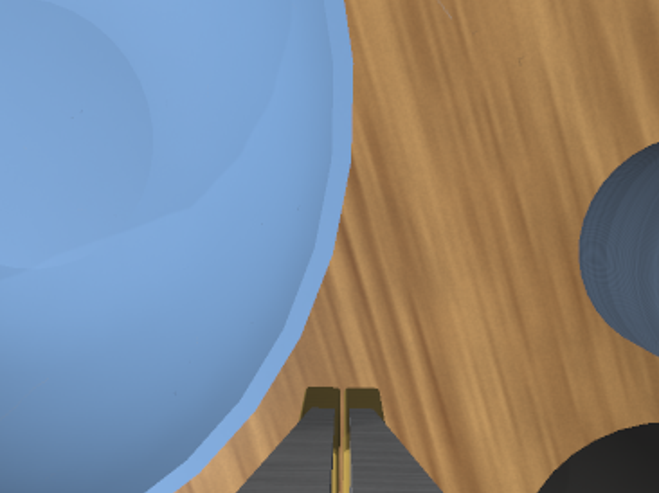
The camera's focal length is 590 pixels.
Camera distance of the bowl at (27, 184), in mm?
149 millimeters
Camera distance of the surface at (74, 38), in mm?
146 millimeters
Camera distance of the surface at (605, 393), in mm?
151 millimeters
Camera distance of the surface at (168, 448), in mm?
109 millimeters
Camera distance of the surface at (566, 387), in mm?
152 millimeters
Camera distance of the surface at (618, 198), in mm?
132 millimeters
